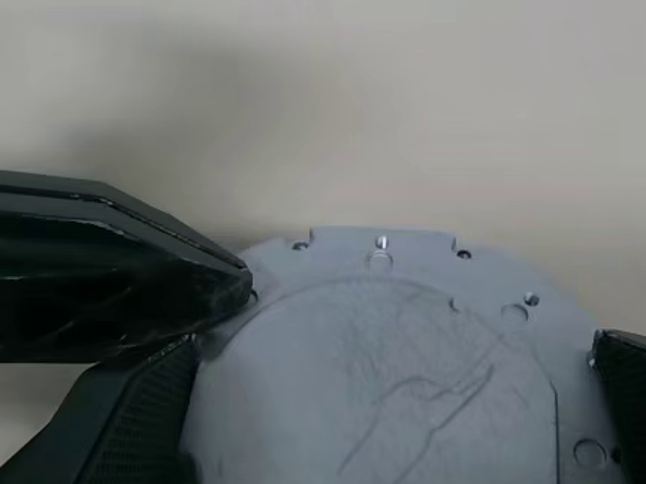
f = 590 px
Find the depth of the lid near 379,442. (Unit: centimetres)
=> It's roughly 8.3 centimetres from the lens.
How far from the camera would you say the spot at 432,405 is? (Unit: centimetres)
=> Somewhere near 8.6 centimetres.
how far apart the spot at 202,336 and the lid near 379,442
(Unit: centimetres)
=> Roughly 3.6 centimetres.
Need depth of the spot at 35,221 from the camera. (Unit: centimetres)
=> Looks like 8.5 centimetres.
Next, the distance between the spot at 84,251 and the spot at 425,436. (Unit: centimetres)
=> Approximately 5.7 centimetres.
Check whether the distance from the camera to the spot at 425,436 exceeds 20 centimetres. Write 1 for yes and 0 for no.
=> 0
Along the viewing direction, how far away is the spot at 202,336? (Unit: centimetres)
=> Depth: 10.2 centimetres.
